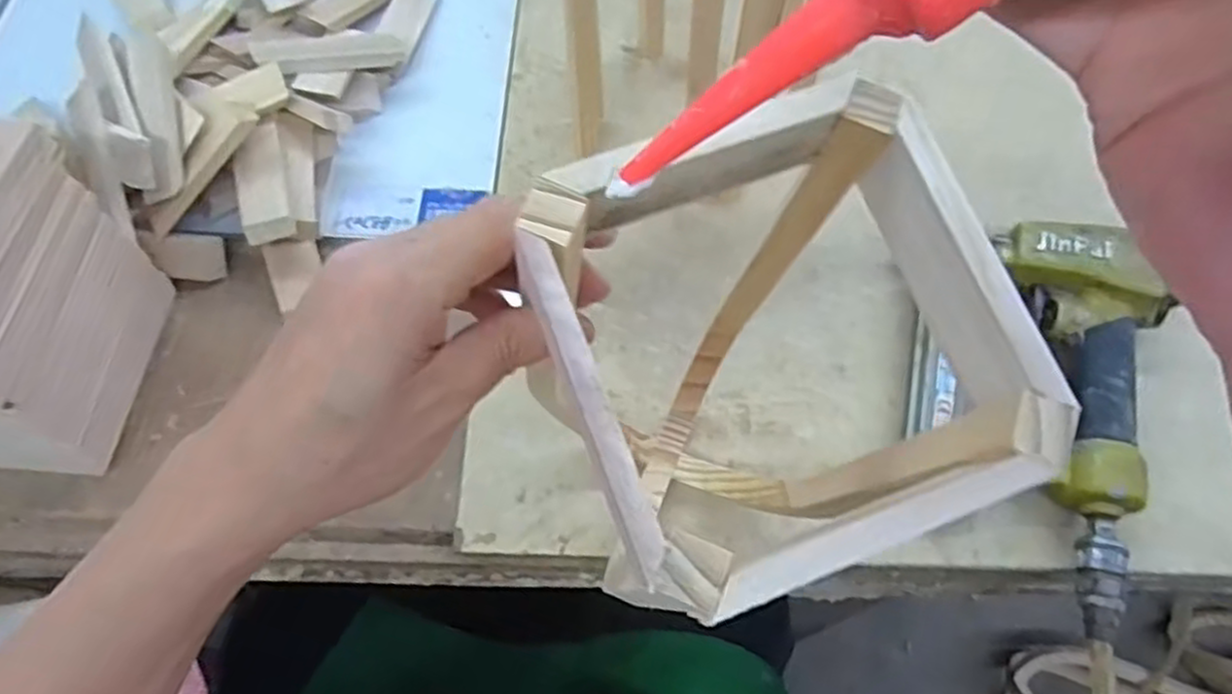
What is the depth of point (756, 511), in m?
0.240
